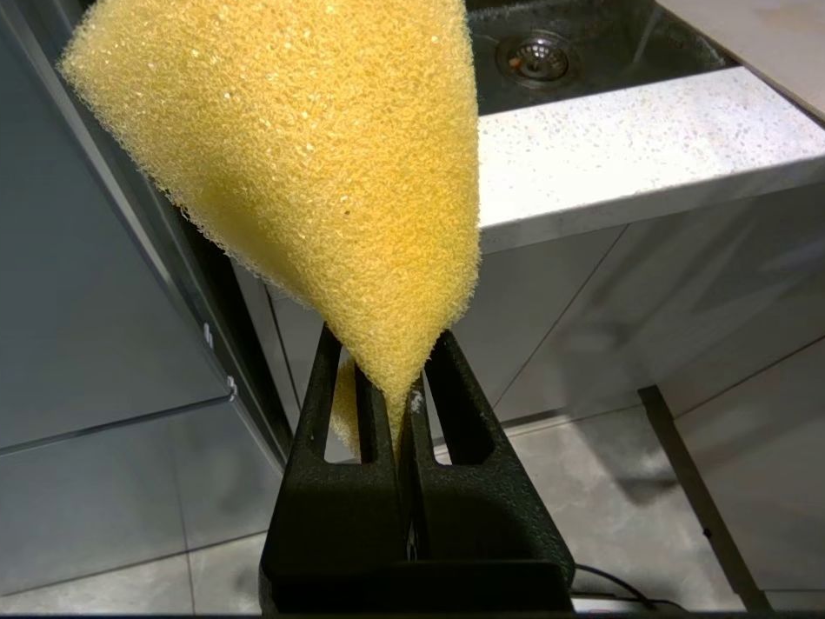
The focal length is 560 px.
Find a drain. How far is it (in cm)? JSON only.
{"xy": [537, 56], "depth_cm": 76.3}
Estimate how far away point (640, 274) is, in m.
0.550
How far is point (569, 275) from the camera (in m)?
0.517
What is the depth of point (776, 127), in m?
0.430
